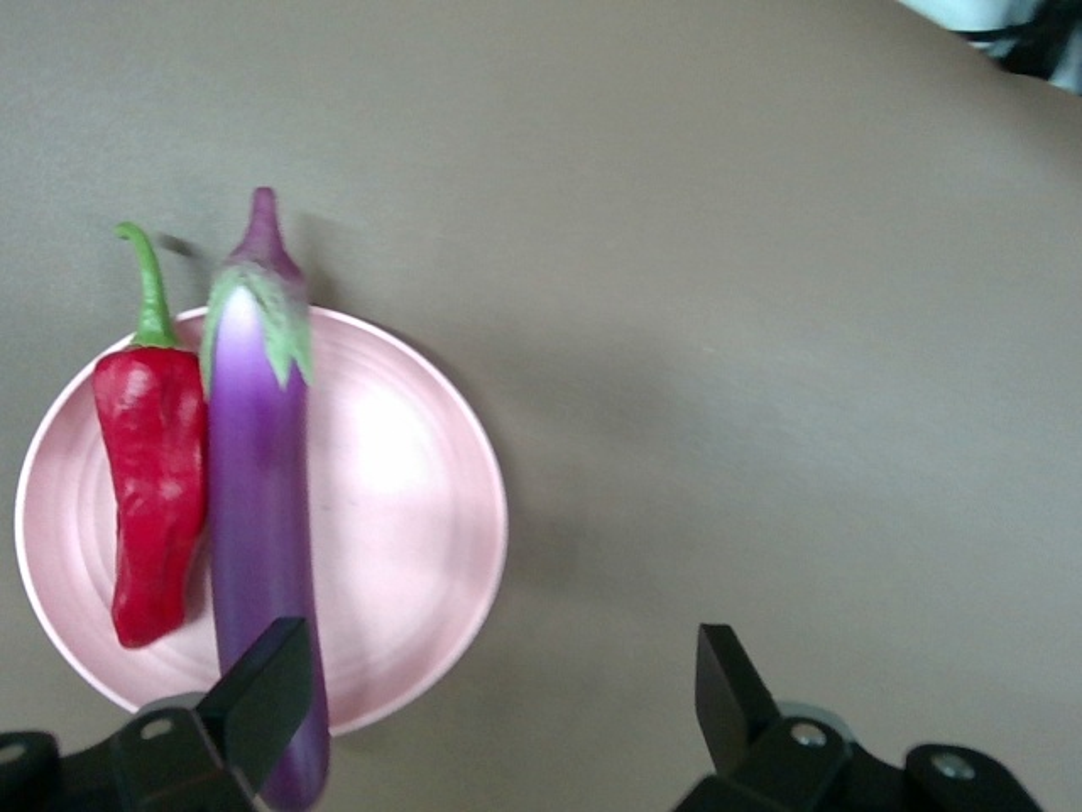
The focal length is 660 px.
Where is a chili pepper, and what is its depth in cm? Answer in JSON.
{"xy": [147, 388], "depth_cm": 23.9}
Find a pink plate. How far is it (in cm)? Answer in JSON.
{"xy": [403, 472], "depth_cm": 30.3}
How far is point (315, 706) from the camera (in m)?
0.271
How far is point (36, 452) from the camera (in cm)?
25.7
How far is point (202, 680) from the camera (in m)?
0.297
